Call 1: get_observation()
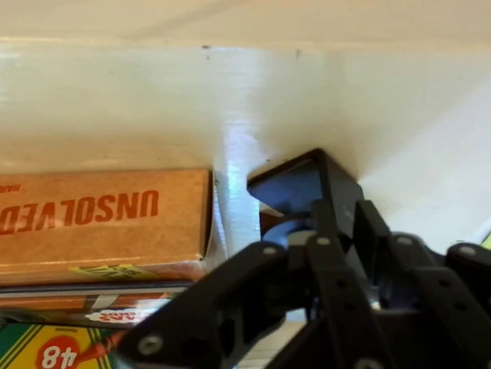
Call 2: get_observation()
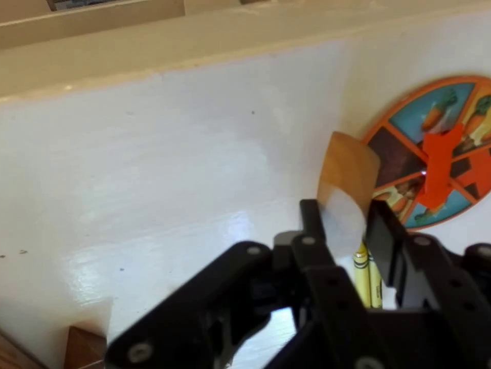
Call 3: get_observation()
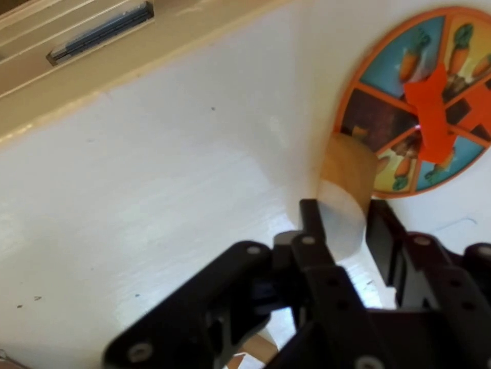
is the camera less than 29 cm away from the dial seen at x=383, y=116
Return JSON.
{"value": true}

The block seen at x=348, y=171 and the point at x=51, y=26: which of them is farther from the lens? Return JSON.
{"value": "point at x=51, y=26"}

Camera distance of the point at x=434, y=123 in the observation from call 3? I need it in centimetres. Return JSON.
{"value_cm": 17.7}

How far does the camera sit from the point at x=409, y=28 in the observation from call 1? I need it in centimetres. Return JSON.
{"value_cm": 14.6}

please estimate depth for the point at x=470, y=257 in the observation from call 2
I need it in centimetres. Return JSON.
{"value_cm": 11.3}

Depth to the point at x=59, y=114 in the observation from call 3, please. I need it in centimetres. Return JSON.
{"value_cm": 14.3}

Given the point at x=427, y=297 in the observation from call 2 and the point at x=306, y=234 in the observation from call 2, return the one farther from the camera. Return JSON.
{"value": "point at x=306, y=234 in the observation from call 2"}

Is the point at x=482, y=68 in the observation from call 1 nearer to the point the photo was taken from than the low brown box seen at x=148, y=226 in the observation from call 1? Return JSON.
{"value": true}

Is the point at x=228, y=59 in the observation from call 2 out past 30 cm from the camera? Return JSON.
{"value": false}

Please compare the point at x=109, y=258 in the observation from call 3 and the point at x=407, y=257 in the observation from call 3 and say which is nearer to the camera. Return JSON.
{"value": "point at x=407, y=257 in the observation from call 3"}

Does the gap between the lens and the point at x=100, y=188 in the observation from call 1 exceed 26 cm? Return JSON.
{"value": false}

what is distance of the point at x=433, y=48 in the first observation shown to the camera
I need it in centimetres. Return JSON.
{"value_cm": 14.3}

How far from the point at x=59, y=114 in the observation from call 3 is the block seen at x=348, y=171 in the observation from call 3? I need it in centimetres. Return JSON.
{"value_cm": 11.7}

